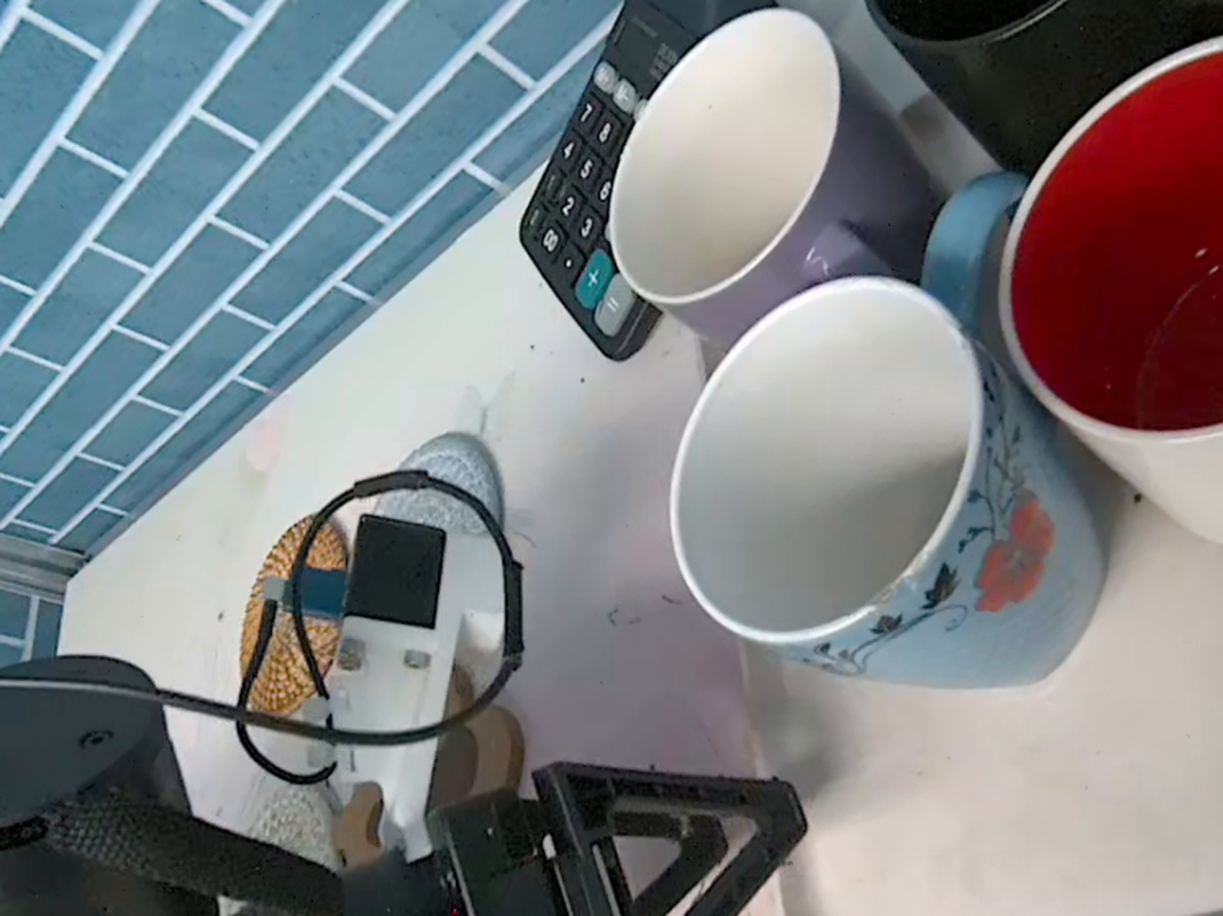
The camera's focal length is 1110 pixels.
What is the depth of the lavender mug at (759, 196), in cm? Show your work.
True span ≈ 8.9 cm
Edges: (638, 292), (877, 103)
Span in pixels = √((877 - 638)² + (292 - 103)²) = 305 px
Depth = focal length · true span / span in pixels = 1110 · 8.9 / 305 = 32.4 cm
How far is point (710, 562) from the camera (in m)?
0.275
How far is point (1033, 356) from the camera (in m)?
0.245
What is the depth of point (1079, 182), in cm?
25.8
